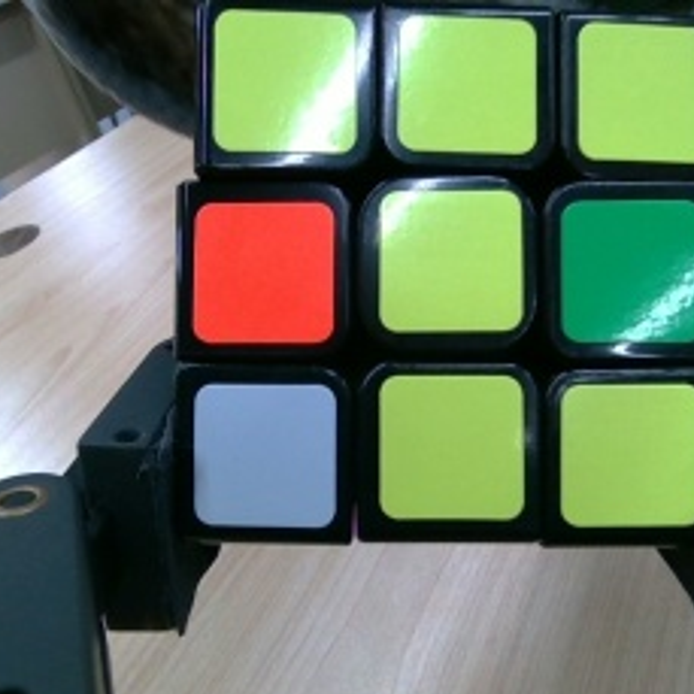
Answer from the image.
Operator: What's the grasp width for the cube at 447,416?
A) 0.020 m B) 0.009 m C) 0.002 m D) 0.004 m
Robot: A) 0.020 m
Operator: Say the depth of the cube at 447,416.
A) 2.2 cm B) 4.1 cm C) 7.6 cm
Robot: C) 7.6 cm
